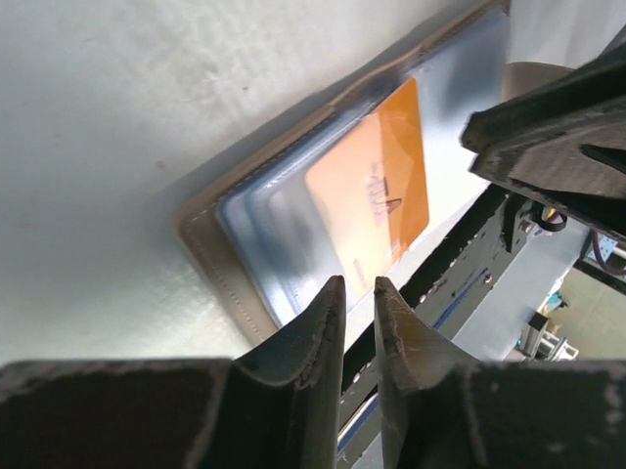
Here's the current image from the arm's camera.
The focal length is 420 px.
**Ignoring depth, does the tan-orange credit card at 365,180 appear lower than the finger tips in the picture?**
nope

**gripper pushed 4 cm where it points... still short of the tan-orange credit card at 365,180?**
nope

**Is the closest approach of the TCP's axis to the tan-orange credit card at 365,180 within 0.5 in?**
nope

